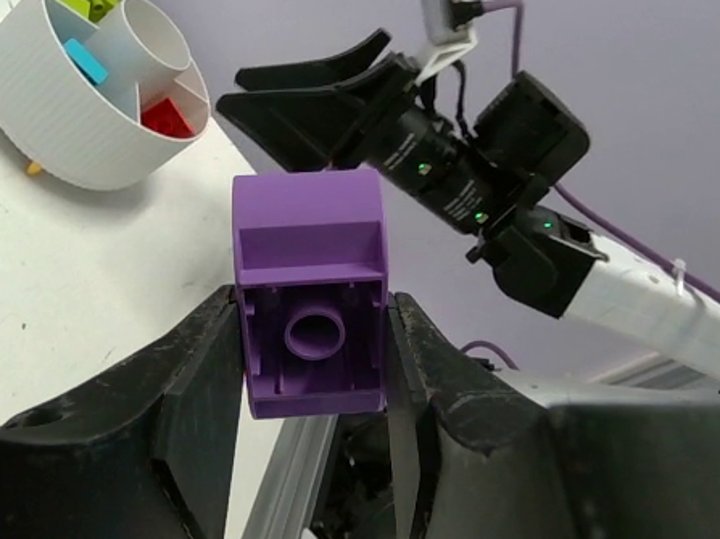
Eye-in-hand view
Please determine whether point (152,203) is closer to the camera than point (66,325). Format: JSON
Answer: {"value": false}
Tell me the distance from the viewpoint to point (168,105). (Unit: metres) Format: JSON
Answer: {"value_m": 0.46}
How far does the camera sit from point (617,60) in metres? Format: JSON
Answer: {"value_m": 0.67}
